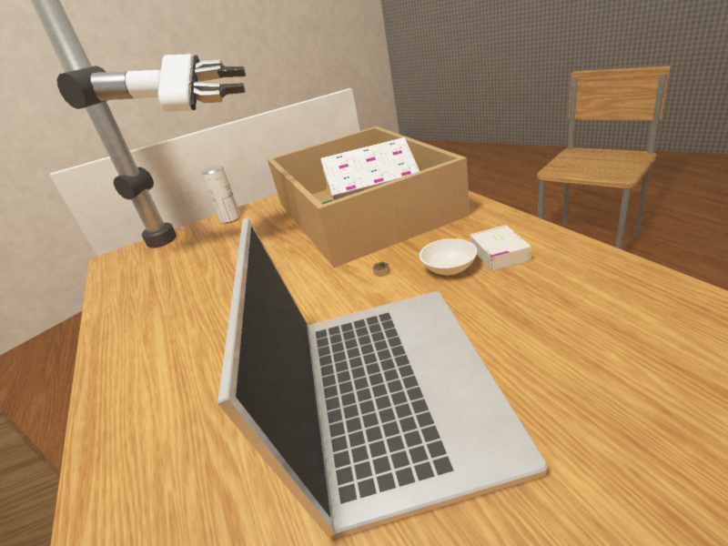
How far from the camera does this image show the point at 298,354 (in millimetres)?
509

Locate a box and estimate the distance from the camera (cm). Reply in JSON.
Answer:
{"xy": [368, 167], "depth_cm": 87.0}

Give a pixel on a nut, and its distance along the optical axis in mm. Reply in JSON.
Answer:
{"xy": [381, 269], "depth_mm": 735}

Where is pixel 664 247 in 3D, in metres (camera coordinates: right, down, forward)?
(1.550, -0.134, 2.230)

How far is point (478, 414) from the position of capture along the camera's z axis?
1.506 feet

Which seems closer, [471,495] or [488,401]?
[471,495]

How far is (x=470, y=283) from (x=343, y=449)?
34.0cm

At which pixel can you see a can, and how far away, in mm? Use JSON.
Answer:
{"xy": [221, 194], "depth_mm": 1035}

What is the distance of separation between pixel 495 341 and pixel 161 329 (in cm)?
53.8

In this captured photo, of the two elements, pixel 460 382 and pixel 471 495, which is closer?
pixel 471 495

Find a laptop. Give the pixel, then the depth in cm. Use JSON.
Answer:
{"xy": [366, 403], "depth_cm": 49.8}

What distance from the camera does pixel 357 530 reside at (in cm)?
38.8

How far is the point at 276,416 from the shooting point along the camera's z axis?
0.356 metres

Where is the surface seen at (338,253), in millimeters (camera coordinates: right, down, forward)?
(-47, -36, 787)

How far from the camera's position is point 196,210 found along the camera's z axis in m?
1.258

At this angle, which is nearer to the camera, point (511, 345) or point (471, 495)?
point (471, 495)

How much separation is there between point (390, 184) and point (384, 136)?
364 mm

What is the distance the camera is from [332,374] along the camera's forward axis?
21.61 inches

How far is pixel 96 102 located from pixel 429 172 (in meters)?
0.578

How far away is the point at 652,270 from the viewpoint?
24.58 inches

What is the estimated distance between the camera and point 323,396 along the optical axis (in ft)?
1.708
